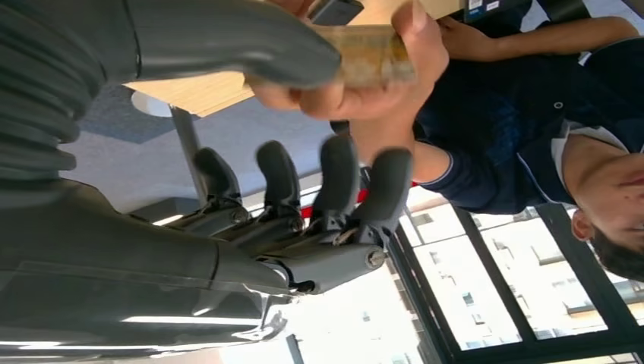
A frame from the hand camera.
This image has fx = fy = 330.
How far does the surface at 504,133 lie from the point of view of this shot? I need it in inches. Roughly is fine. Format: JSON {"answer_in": 23}
